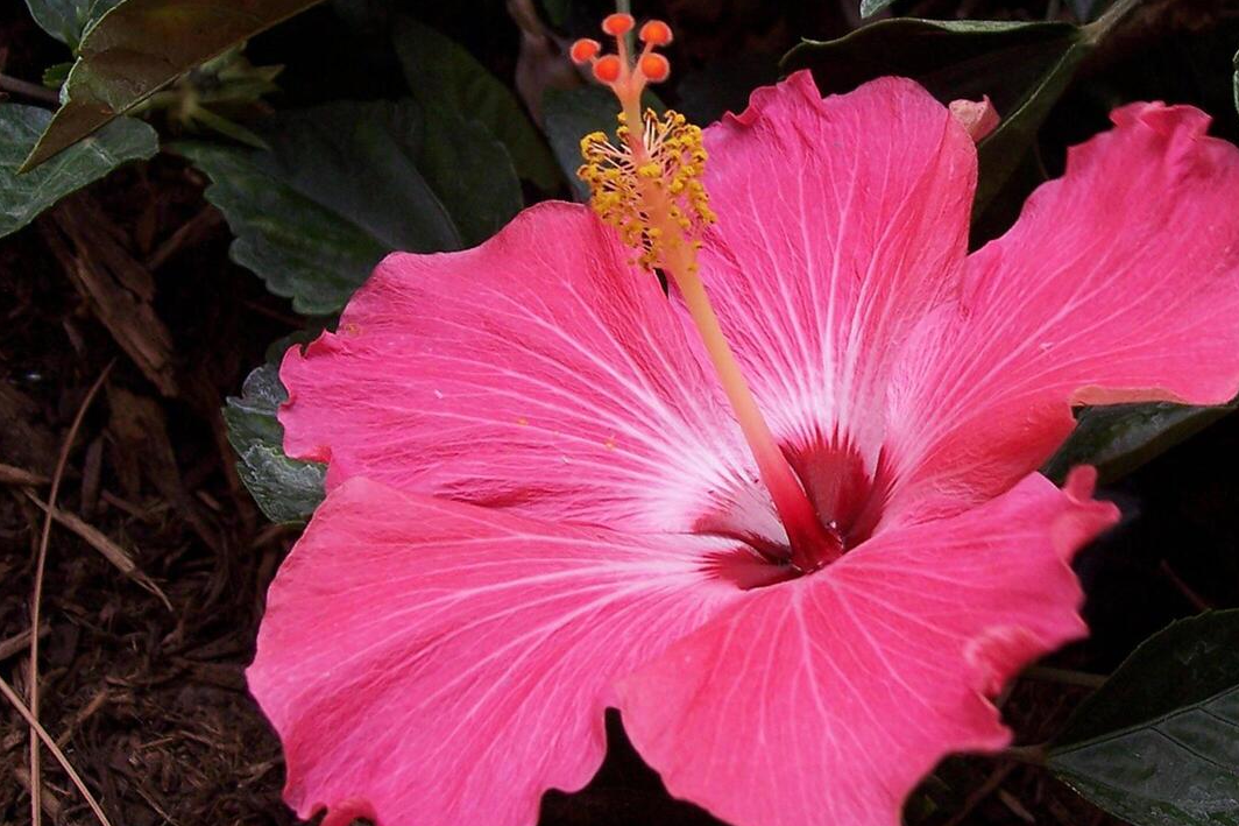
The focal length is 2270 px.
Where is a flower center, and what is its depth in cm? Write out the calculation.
Position in the image: (670, 246)
Edges: (601, 25), (807, 570)
Apparent span = √((807 − 601)² + (570 − 25)²) = 583 px
Actual span ≈ 7.8 cm
Distance from the camera = focal length × actual span / apparent span = 2270 × 7.8 / 583 = 30.4 cm
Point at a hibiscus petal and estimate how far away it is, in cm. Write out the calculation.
Position in the image: (863, 672)
Edges: (671, 790), (1112, 515)
Apparent span = √((1112 − 671)² + (790 − 515)²) = 520 px
Actual span ≈ 5.9 cm
Distance from the camera = focal length × actual span / apparent span = 2270 × 5.9 / 520 = 25.8 cm
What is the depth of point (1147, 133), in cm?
29.0
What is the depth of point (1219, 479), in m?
0.408
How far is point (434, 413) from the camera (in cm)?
30.4
